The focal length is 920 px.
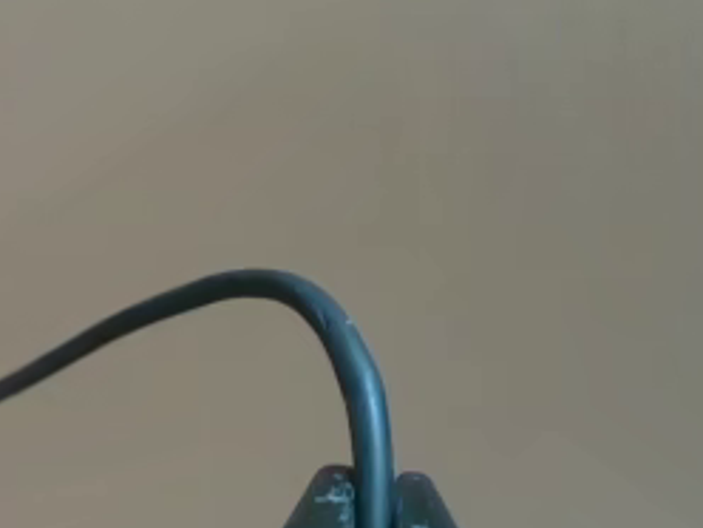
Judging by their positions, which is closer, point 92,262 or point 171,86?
point 171,86

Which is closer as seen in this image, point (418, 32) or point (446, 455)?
point (418, 32)

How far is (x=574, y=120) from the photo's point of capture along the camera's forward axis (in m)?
0.492

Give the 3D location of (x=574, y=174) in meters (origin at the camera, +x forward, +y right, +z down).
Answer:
(0.501, 0.123, -0.050)

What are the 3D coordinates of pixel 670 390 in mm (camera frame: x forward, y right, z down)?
(539, 187, 73)

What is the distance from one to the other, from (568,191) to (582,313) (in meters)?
0.073

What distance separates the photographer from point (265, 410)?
54.9cm

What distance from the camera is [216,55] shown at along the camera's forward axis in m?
0.486

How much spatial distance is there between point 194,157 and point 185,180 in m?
0.014

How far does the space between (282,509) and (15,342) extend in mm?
186

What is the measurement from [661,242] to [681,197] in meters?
0.028

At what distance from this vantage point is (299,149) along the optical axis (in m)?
0.500

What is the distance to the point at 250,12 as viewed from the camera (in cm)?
47.8

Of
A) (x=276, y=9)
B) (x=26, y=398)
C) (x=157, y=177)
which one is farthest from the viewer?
(x=26, y=398)

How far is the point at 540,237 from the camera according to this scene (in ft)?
1.680

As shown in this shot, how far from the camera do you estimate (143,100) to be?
1.624 ft

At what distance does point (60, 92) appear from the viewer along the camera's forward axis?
1.626 ft

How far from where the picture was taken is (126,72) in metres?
0.491

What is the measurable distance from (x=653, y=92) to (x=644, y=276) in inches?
4.12

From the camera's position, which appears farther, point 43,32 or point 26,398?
point 26,398

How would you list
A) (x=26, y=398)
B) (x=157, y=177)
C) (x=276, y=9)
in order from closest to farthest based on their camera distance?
(x=276, y=9) → (x=157, y=177) → (x=26, y=398)

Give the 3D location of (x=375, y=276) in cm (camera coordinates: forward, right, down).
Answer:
(52.2, 1.4, 0.6)

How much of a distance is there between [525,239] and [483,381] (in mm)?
88
